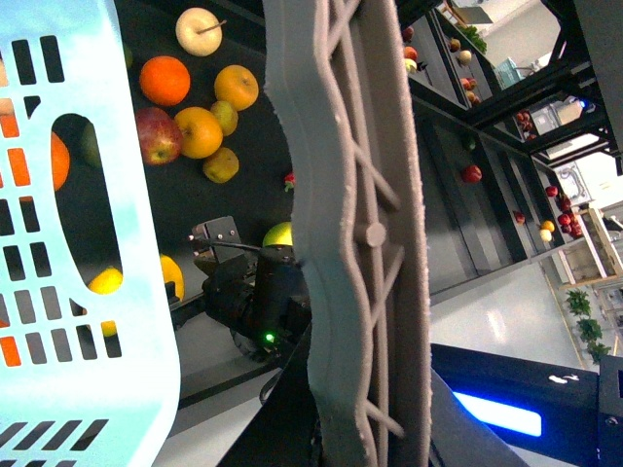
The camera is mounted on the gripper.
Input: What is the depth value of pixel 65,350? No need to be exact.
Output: 0.26 m
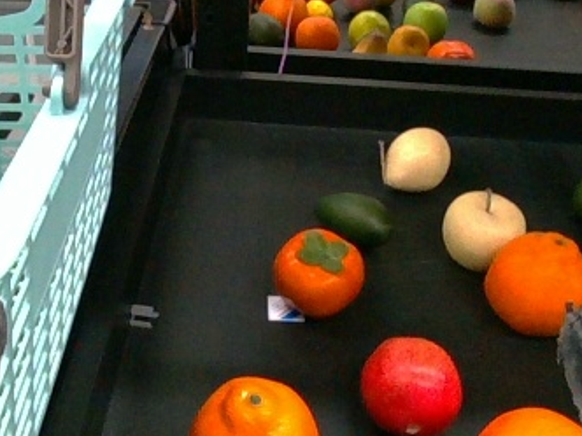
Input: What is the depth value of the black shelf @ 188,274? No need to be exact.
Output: 0.73 m
